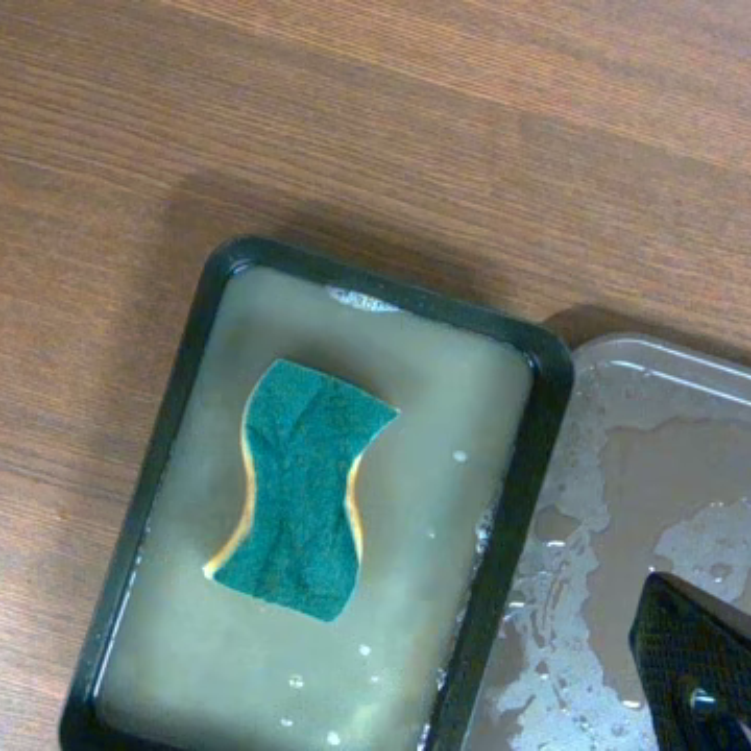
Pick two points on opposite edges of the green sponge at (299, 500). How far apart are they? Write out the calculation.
True size ≈ 11.2 cm
Opposite edges: (272, 602), (332, 378)
Apparent size = √((332 − 272)² + (602 − 378)²) = 232 px
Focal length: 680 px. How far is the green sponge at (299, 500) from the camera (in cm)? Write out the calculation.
Depth = focal length × true size ÷ apparent size = 680 × 11.2 ÷ 232 = 32.8 cm
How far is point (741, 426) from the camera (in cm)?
37.2
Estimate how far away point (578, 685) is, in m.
0.36
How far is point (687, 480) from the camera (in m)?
0.37
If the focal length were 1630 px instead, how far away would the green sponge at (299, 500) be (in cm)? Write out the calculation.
Depth = focal length × true size ÷ apparent size = 1630 × 11.2 ÷ 232 = 78.7 cm
